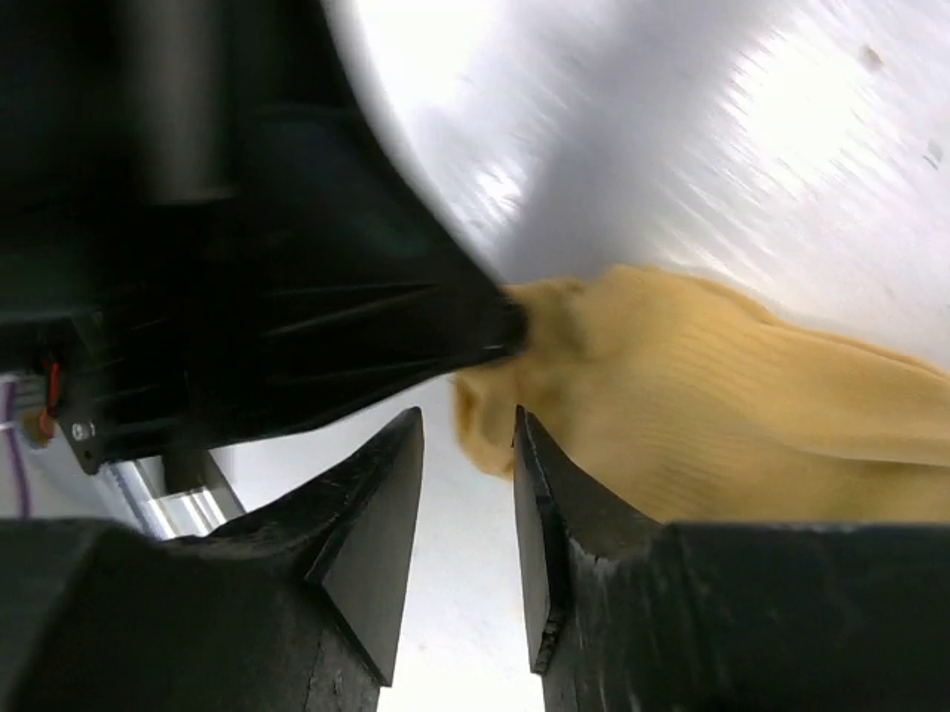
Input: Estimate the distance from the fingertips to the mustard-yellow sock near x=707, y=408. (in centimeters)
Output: about 6.1 centimetres
